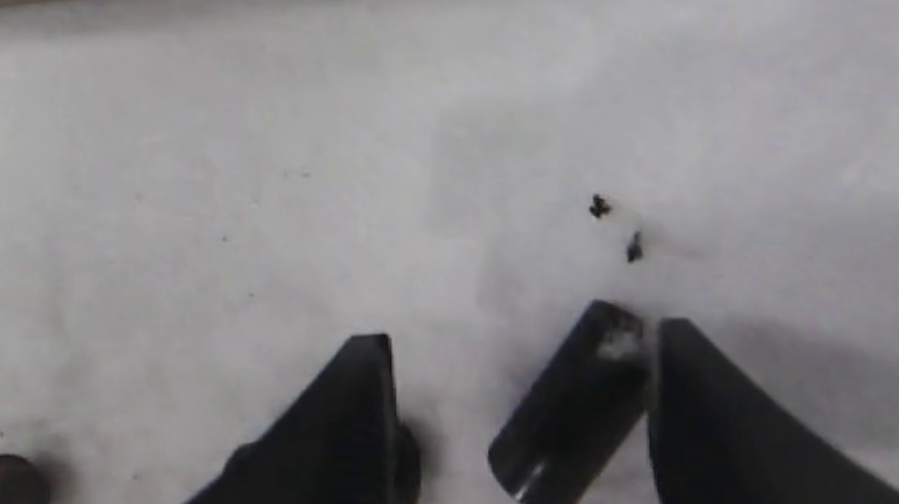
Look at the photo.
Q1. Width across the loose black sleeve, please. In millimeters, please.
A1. 17 mm.

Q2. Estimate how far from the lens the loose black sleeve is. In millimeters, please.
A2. 131 mm.

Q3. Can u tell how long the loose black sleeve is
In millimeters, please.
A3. 36 mm.

